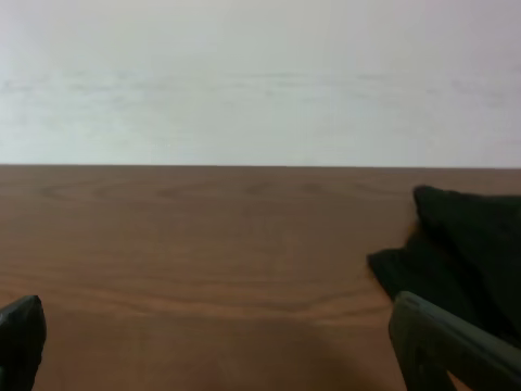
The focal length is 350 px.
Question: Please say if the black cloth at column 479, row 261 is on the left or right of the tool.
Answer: Right

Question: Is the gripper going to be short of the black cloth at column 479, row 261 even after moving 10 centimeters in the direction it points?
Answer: Yes

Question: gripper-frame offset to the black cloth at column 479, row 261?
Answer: Right 25.5 centimeters, then down 12.7 centimeters, then forward 20.9 centimeters

